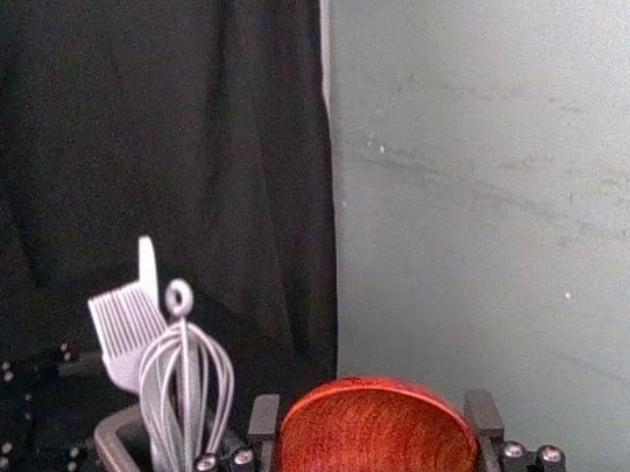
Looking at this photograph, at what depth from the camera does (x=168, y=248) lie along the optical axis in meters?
0.911

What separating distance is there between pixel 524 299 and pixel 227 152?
0.514 m

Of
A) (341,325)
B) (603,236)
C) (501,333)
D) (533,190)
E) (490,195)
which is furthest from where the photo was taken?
(341,325)

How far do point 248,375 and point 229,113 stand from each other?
43.3cm

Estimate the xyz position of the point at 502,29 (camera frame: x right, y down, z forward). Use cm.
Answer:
(23.3, -25.7, 64.8)

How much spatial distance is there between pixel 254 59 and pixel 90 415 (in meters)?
0.558

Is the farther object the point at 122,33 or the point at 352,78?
the point at 352,78

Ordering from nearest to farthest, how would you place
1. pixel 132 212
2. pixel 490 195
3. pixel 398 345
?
pixel 490 195
pixel 132 212
pixel 398 345

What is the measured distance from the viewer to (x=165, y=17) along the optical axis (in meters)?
0.764

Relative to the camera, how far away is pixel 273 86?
0.867 m

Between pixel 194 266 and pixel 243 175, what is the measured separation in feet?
0.602

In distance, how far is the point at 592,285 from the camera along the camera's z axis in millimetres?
659

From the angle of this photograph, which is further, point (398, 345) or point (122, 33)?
point (398, 345)

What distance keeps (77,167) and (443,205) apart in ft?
1.762

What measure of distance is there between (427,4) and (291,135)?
1.001 ft

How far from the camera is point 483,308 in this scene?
0.794 metres

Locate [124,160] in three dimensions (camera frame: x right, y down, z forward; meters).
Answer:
(-0.286, -0.114, 0.814)

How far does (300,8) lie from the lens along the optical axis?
83.0cm

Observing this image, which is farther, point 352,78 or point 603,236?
point 352,78

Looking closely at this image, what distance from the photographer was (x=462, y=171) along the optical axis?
75.1 centimetres

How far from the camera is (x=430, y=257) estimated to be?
0.842 m

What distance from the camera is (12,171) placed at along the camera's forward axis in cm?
73.3

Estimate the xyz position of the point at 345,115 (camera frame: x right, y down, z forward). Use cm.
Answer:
(5.2, -20.2, 89.1)
